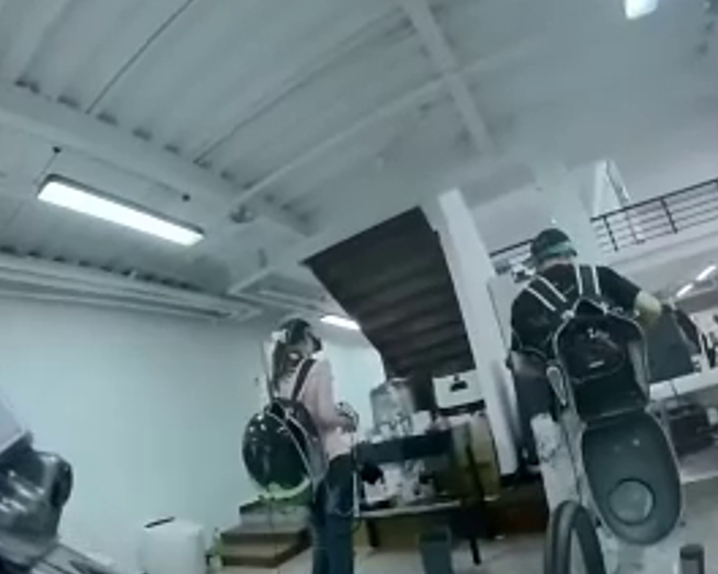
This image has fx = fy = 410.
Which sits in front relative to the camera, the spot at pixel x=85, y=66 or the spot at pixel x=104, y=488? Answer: the spot at pixel x=85, y=66
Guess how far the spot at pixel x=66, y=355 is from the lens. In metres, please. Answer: ~2.90 m
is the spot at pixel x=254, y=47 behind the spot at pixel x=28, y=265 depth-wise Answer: nope
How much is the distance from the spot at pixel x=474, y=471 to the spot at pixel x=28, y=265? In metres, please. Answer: ~3.50 m
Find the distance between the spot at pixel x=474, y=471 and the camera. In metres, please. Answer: ~2.58 m
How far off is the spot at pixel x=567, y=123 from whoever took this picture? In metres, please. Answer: ~3.06 m
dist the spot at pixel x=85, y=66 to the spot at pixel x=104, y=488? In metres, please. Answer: ~3.01 m
